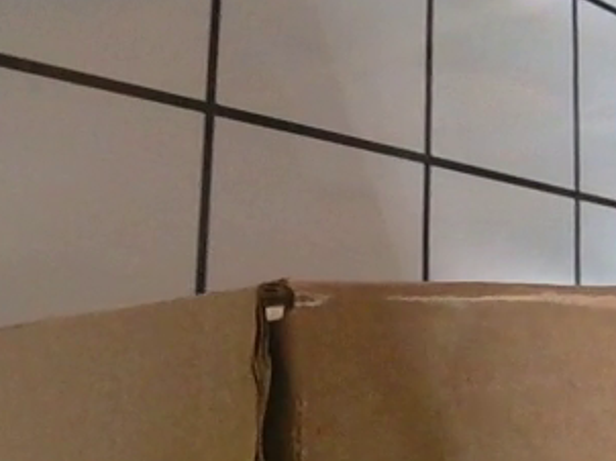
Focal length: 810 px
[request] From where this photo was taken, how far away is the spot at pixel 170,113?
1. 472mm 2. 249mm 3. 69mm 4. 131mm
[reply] 2.
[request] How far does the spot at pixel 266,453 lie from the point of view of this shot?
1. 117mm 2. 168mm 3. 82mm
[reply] 3.
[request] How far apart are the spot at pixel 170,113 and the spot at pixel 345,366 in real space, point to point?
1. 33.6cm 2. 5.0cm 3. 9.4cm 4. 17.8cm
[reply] 4.
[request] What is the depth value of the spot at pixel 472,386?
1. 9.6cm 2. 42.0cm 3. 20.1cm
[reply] 1.
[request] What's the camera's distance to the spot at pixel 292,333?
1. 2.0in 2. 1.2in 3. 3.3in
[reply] 3.
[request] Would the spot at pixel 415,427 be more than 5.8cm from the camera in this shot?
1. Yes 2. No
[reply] 1.
